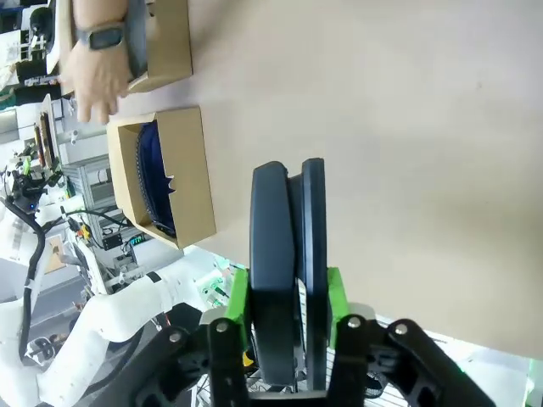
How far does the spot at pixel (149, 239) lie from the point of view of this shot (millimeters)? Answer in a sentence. From where the picture was taken, the spot at pixel (149, 239) is about 2510mm away.
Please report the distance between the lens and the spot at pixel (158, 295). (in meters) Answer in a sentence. The spot at pixel (158, 295) lies at roughly 0.735m from the camera.
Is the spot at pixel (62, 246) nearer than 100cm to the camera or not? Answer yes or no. no
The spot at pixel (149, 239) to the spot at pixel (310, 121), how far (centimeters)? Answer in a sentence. The actual distance between the spot at pixel (149, 239) and the spot at pixel (310, 121) is close to 244.7cm.
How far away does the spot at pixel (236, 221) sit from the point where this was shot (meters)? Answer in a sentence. Measured from the camera, the spot at pixel (236, 221) is 0.521m away.
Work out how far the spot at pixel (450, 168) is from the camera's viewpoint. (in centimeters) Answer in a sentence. The distance between the lens and the spot at pixel (450, 168) is 26.9cm.
